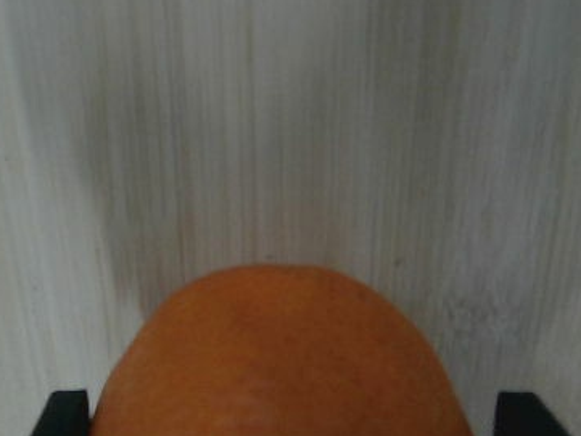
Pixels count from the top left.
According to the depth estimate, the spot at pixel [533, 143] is 146 millimeters from the camera.
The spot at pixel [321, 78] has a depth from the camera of 138 millimeters.
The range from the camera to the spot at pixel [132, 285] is 160 millimeters.
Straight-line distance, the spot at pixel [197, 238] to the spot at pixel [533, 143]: 68 millimeters.
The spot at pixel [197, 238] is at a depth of 155 millimeters.
